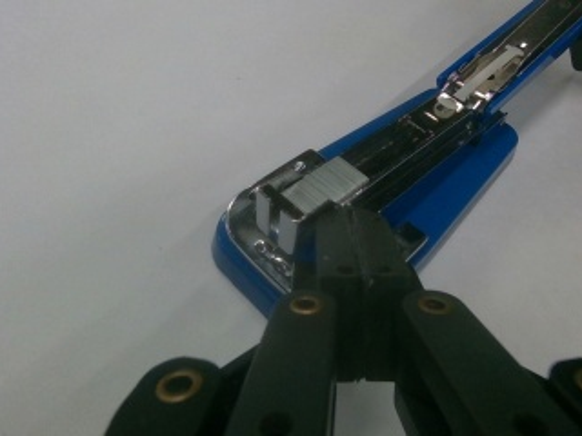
the point at (439, 329) depth estimate (m) ... 0.062
the point at (317, 415) vs the point at (59, 231) closest ... point at (317, 415)
depth offset the point at (430, 59) relative to the point at (260, 404) (m) ... 0.169
measured distance the point at (317, 415) to the point at (341, 395) (m) ... 0.065
camera depth of the point at (341, 395) (m) ... 0.108
direct distance the point at (59, 231)–the point at (124, 209) (m) ... 0.022
